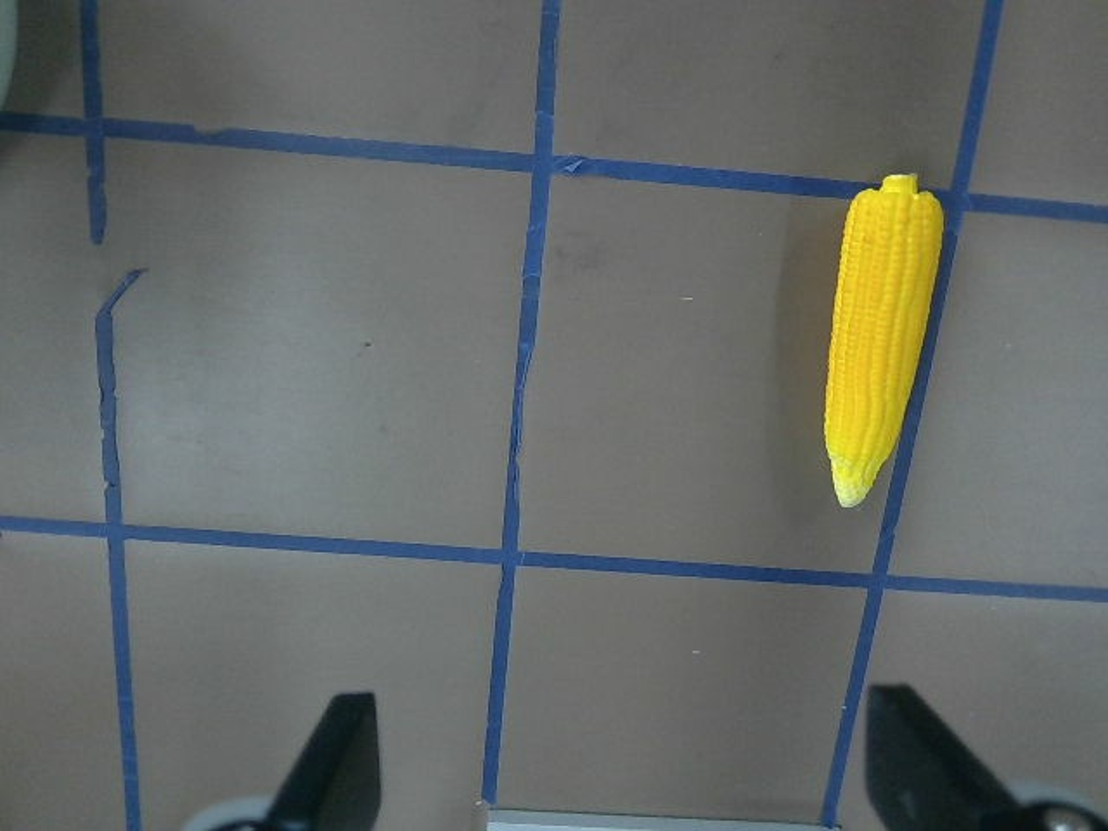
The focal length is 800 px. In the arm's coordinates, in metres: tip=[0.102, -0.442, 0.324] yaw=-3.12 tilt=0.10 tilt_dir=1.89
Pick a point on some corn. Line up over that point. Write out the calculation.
Corn: pixel (894, 224)
Going straight down, the gripper lands at: (565, 409)
Error right in the image ≈ 0.168 m
Error up in the image ≈ 0.101 m
Image right, in the arm's axes = (cos(yaw), sin(yaw)) = (cos(-3.12), sin(-3.12)) = (-1.000, -0.022)
Image up, in the arm's axes = (-sin(yaw), cos(yaw)) = (0.022, -1.000)
Move = error right * image right + error up * image up = 0.168 * (-1.000, -0.022) + 0.101 * (0.022, -1.000) = (-0.166, -0.105) m
Target = tip + move = (0.102, -0.442) + (-0.166, -0.105) = (-0.064, -0.547) m
Distance to move = sqrt((-0.166)^2 + (-0.105)^2) = 0.196 m
Lined up already (within 0.02 m)? 0.196 >= 0.02, so no
